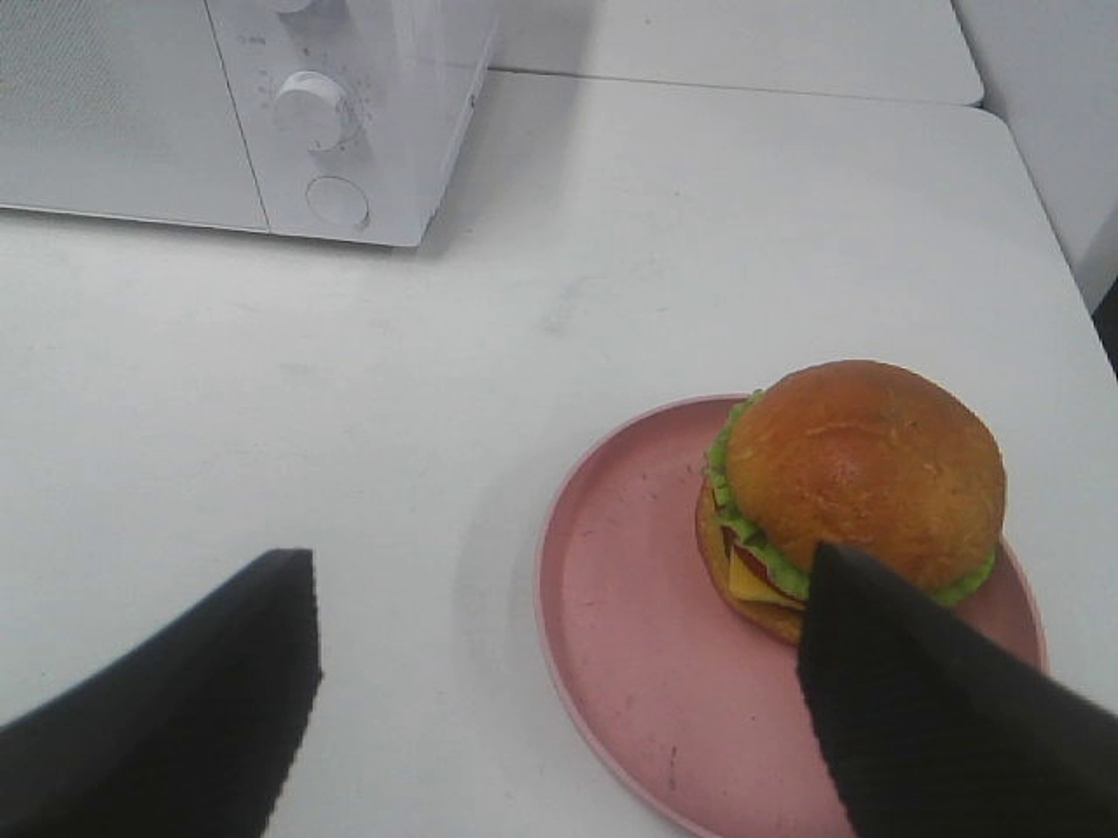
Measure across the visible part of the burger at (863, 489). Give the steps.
Actual size ≈ 12.2 cm
Endpoints: (697, 529), (999, 458)
Size in pixels = √((999 - 697)² + (529 - 458)²) = 310 px
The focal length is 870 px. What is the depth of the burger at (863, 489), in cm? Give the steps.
Distance = focal length · actual size / size in pixels = 870 · 12.2 / 310 = 34.2 cm
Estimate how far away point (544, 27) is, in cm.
75.2
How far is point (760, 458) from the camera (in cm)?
33.6
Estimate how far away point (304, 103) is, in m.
0.445
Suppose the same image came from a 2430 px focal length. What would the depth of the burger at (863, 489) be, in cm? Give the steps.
Distance = focal length · actual size / size in pixels = 2430 · 12.2 / 310 = 95.6 cm
